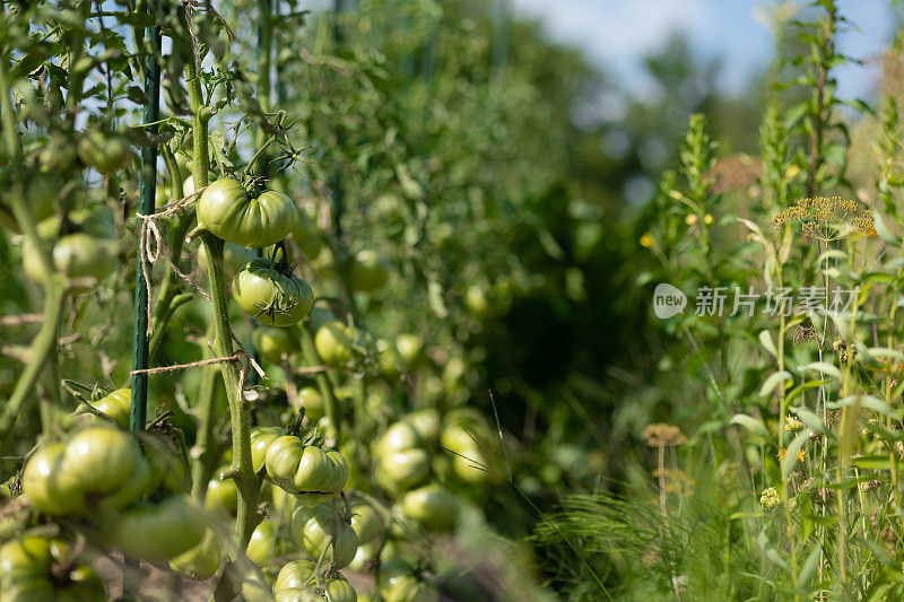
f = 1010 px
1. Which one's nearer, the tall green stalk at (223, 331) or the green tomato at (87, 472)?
the green tomato
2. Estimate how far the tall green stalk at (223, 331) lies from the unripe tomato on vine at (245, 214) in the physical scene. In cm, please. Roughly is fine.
10 centimeters
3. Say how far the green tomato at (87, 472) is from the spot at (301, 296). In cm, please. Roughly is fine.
24 centimeters
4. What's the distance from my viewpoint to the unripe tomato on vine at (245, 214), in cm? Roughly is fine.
75 centimeters
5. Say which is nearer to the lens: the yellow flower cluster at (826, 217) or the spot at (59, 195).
the spot at (59, 195)
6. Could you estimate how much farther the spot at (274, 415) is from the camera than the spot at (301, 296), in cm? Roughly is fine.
25 centimeters
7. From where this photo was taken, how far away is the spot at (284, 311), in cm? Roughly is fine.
80 centimeters
